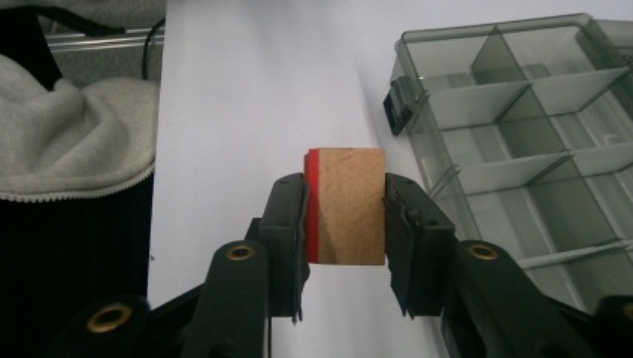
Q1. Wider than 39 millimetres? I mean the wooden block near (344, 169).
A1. No

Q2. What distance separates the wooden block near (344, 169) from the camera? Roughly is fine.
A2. 8 centimetres

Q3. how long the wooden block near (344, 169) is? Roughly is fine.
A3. 3 centimetres

